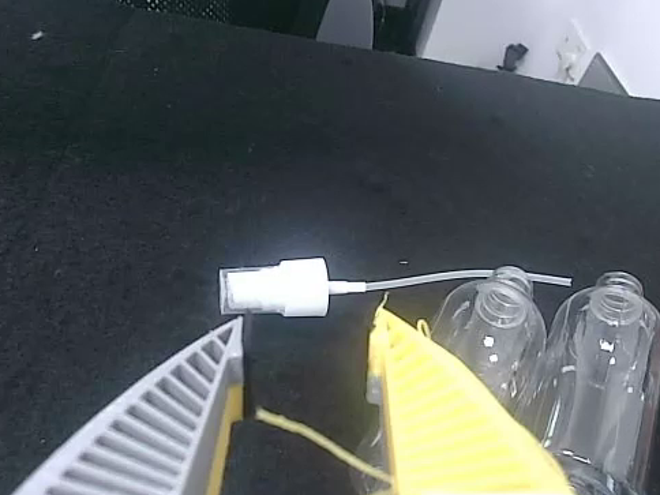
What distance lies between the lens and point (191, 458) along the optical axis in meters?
0.093

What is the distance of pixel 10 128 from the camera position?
297mm

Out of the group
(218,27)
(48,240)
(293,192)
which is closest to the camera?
(48,240)

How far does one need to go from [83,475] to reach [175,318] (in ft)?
0.516

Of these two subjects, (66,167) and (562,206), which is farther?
(562,206)

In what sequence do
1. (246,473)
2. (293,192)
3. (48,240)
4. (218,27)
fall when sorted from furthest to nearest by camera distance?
(218,27) > (293,192) > (48,240) > (246,473)

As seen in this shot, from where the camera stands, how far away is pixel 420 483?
0.297 ft

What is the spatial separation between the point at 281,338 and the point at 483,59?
82.95 inches

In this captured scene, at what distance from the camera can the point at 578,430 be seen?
0.199 meters

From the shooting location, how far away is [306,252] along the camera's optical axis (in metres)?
0.282

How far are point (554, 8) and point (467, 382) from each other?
2.124 metres

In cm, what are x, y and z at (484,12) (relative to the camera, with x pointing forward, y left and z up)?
(206.3, -51.5, 78.1)

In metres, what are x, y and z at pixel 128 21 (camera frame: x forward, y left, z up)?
(0.386, 0.127, 0.142)

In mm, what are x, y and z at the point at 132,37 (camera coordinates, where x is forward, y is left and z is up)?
(375, 120, 128)

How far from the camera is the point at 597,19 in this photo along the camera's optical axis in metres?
1.691

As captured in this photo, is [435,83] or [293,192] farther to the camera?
[435,83]

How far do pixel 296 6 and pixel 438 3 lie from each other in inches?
69.24

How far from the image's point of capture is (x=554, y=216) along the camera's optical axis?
345mm

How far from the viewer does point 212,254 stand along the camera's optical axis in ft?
0.880

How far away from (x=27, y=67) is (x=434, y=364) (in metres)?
0.307

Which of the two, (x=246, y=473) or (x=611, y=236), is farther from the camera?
(x=611, y=236)

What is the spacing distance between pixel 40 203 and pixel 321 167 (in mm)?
137

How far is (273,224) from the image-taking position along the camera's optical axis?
29.0 centimetres
